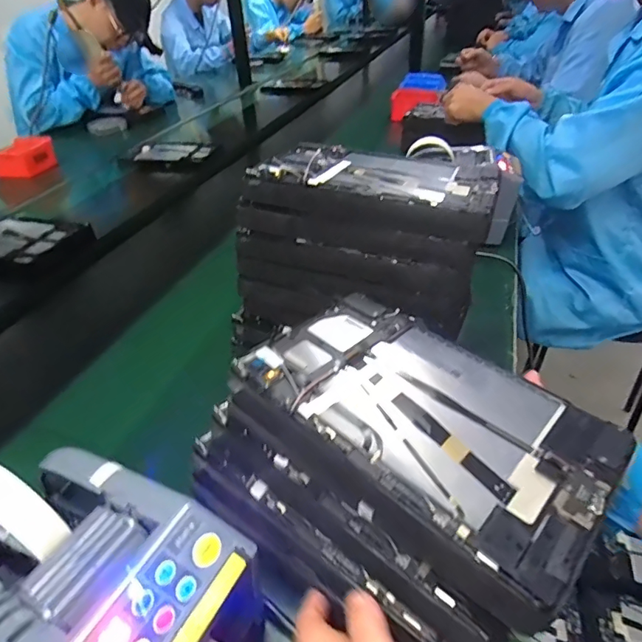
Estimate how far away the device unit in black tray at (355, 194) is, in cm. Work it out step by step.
Edges: (246, 170), (492, 213)
True size ≈ 25.9 cm
Apparent size = √((492 − 246)² + (213 − 170)²) = 250 px
Focal length ≈ 470 px
Depth = focal length × true size / apparent size = 470 × 25.9 / 250 = 48.7 cm
